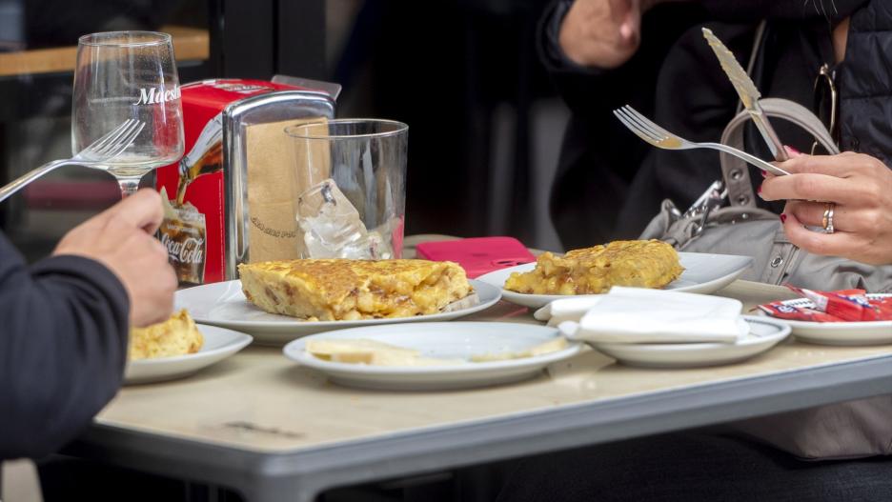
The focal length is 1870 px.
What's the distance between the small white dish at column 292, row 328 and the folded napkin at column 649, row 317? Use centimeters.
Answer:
20.5 centimeters
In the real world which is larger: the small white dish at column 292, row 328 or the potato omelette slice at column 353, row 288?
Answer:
the small white dish
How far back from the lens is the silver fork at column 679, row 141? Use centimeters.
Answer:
119.3 centimeters
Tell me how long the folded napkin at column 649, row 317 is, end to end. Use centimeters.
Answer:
11.1 centimeters
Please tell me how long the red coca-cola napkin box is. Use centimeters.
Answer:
14.5 centimeters
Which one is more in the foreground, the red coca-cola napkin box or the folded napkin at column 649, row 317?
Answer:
the folded napkin
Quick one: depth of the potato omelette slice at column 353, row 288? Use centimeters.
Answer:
108.5 centimeters
